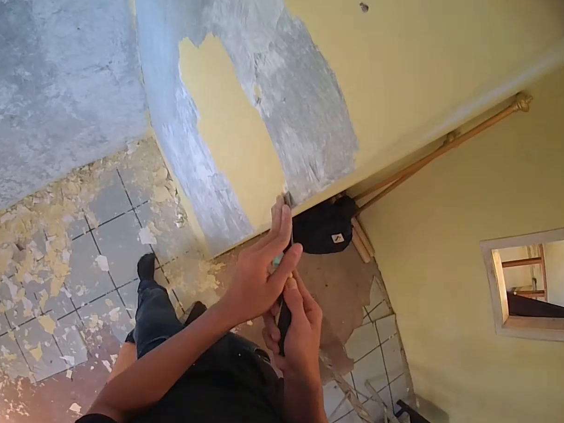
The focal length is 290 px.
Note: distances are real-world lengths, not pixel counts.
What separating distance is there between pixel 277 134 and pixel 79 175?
4.859 feet

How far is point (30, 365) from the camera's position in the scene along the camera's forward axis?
3.238 feet

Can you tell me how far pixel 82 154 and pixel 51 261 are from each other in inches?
25.11

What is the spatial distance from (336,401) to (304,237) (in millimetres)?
1094

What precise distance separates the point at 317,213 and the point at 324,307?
554mm

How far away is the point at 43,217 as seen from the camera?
47.12 inches

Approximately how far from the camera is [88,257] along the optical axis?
4.096ft

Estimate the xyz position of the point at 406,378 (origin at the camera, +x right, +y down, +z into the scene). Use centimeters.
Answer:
(97.4, 113.9, 166.8)

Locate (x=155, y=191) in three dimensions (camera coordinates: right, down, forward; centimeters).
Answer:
(-69.0, -11.8, 146.9)

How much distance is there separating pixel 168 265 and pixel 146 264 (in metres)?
0.12

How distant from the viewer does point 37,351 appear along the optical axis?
102.8cm

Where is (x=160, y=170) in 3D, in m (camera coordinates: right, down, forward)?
(-0.668, -0.239, 1.489)

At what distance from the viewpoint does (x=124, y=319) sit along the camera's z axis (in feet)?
4.12

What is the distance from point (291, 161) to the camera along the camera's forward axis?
1.082 feet

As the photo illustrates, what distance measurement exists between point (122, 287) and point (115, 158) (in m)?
0.74

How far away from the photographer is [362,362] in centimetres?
158.7

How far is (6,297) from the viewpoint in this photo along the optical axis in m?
1.02

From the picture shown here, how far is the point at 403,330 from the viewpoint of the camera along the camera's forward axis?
3.81 meters
